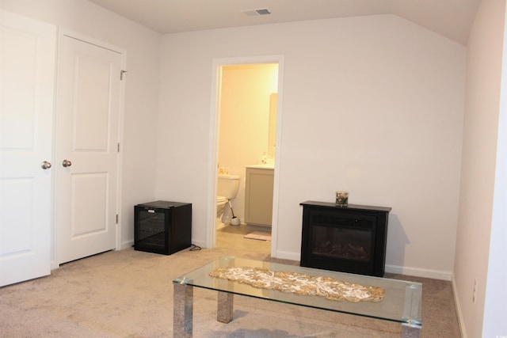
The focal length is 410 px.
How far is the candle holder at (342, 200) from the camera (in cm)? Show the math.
Endpoints: (341, 191), (341, 207)
Physical span ≈ 14.7 cm
Apparent span = 207 - 191 = 16 px
Depth = focal length × physical span / apparent span = 410 × 14.7 / 16 = 376.7 cm
